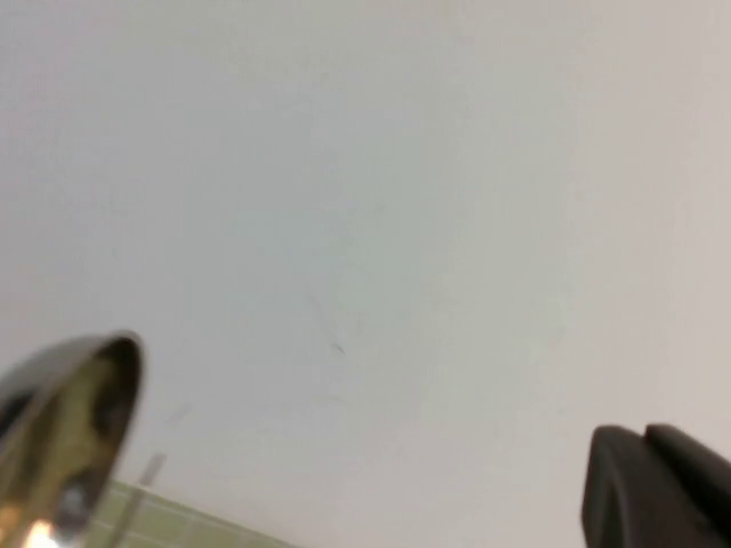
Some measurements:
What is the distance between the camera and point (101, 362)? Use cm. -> 36.7 centimeters
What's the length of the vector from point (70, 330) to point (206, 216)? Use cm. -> 16.1 centimeters
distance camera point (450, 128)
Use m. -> 0.510 meters
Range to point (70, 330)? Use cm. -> 59.4 centimeters
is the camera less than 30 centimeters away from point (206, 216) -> Nope
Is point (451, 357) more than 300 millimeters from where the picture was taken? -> Yep
